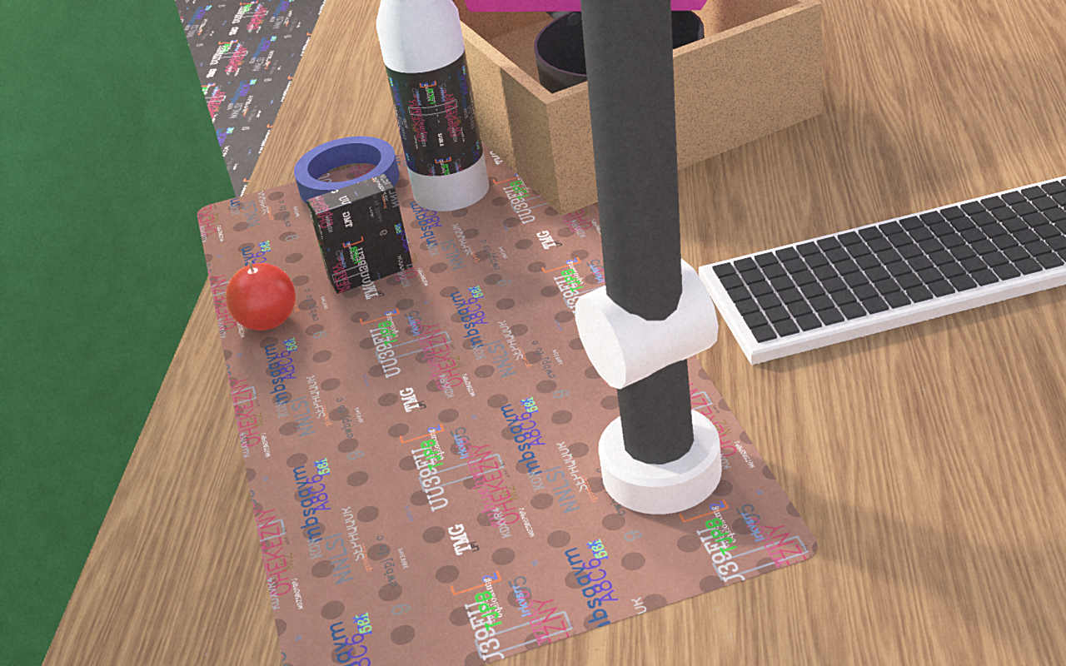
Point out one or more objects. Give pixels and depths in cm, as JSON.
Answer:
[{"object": "keyboard", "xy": [893, 271], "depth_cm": 114.8}]

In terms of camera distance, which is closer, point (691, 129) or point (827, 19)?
point (691, 129)

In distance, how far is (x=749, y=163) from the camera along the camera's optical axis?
1343 millimetres

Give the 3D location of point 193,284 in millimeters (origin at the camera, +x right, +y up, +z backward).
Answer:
(-526, 76, -2146)

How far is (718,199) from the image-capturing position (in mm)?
1301

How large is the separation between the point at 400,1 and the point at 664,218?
0.483 metres

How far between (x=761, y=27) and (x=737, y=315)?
32.8cm

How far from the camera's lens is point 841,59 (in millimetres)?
1484

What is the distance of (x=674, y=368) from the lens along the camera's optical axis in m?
0.931

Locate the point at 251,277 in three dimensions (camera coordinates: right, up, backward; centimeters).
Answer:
(-24.4, 4.8, -120.0)

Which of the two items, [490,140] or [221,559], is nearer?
[221,559]

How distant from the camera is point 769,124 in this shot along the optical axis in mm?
1374

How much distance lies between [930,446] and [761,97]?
47.1 centimetres

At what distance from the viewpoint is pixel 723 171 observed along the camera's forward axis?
4.393ft

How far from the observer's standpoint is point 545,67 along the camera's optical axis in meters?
1.353

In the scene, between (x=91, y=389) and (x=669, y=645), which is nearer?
(x=669, y=645)

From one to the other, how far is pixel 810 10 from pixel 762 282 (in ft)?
1.056

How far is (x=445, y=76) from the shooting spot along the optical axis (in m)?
1.266
